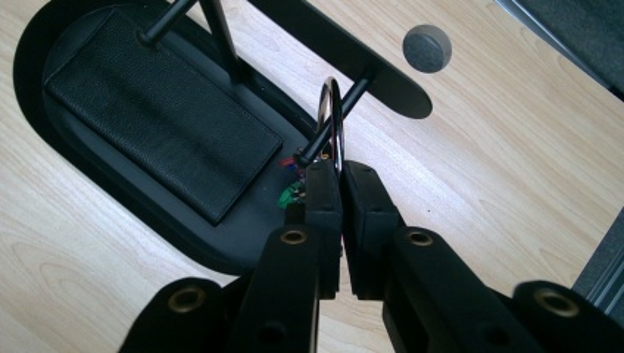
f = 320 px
Question: Estimate the camera's range to pixel 168,153.
Answer: Around 0.286 m

Question: Estimate the camera's range to pixel 149,241.
Answer: Around 0.282 m

Question: Estimate the camera's range to pixel 221,74.
Answer: Around 0.295 m

